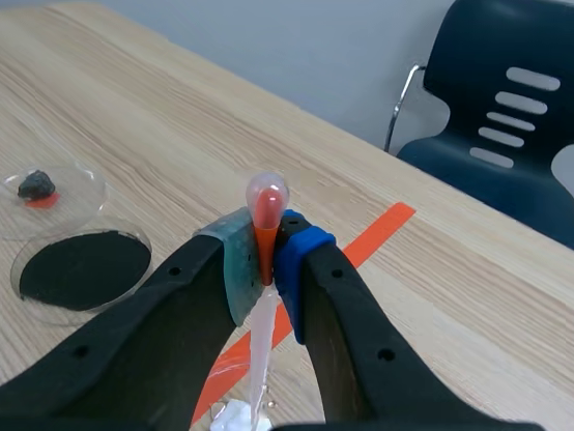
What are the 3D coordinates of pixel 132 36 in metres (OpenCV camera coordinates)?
(-0.236, -0.272, 0.625)

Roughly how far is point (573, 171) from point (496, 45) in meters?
0.407

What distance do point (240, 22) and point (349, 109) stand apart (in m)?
0.356

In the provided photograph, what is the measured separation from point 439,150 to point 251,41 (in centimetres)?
55.7

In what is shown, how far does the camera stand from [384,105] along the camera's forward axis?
106.4cm

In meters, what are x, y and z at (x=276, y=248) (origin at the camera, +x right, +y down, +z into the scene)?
(-0.003, 0.009, 0.117)

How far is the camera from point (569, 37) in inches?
30.50

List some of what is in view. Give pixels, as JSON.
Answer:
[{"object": "clear plastic dropper", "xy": [264, 324]}]

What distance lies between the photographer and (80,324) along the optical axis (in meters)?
0.264

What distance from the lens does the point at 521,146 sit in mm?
950

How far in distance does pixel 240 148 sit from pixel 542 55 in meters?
0.734

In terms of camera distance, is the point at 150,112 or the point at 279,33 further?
the point at 279,33

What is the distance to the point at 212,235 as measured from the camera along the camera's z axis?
10.3 centimetres

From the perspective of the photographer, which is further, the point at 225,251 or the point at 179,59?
the point at 179,59

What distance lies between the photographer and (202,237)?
4.02 inches

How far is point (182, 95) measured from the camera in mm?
503

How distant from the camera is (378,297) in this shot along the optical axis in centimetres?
30.4

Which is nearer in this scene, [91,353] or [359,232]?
[91,353]
